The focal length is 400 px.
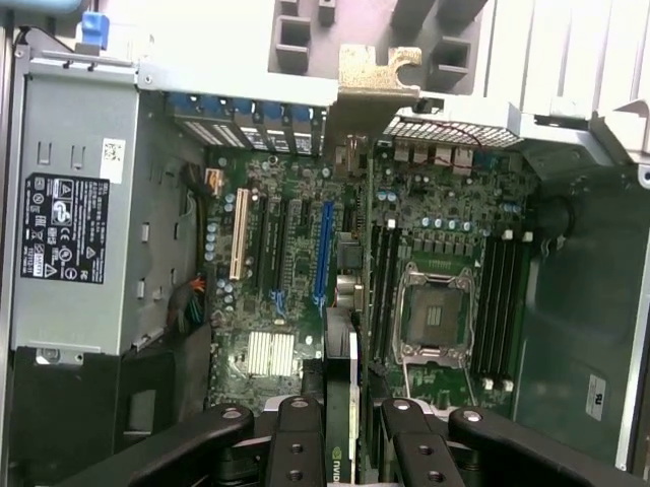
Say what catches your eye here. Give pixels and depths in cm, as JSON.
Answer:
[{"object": "motherboard", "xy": [274, 254], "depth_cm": 38.9}, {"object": "gpu", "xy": [344, 374], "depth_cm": 12.8}]

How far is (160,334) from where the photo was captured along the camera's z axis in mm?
306

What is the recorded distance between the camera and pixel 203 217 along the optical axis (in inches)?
15.00

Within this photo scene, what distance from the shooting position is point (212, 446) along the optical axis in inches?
3.46

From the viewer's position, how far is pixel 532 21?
0.408 m

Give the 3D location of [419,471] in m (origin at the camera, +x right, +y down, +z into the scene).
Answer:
(0.018, 0.042, 0.075)

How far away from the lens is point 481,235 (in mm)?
396

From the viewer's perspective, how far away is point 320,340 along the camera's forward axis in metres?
0.396

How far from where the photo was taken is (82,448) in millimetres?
247

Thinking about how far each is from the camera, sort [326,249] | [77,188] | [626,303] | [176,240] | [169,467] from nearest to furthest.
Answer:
1. [169,467]
2. [77,188]
3. [626,303]
4. [176,240]
5. [326,249]

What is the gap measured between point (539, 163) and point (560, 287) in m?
0.111

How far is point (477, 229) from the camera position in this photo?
39.6 cm

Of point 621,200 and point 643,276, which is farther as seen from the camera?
point 621,200

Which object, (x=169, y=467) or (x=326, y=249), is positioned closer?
(x=169, y=467)

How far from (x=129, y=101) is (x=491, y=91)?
0.345 metres

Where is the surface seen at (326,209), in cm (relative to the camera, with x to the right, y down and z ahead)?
(0.2, -3.7, 38.1)

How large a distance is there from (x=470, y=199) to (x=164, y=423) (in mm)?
331

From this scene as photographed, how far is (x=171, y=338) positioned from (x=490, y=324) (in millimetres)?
298
